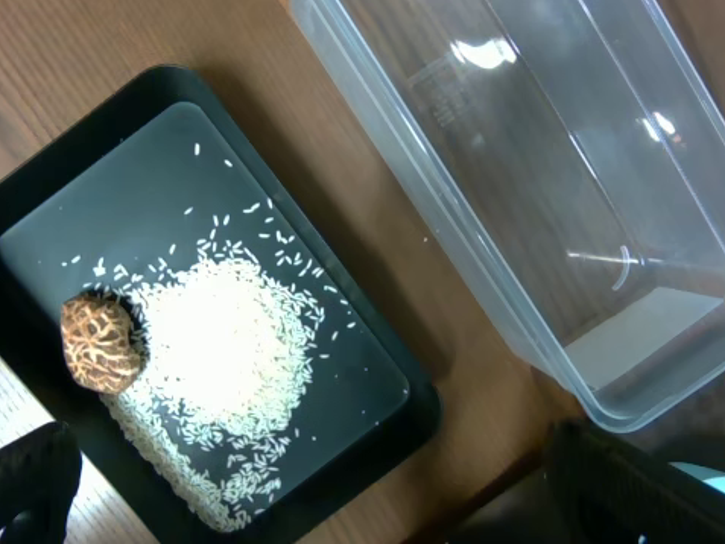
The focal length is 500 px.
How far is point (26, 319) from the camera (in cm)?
31.6
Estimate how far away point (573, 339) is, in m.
0.341
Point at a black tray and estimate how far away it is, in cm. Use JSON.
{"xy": [41, 219], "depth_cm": 31.2}
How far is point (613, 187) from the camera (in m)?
0.329
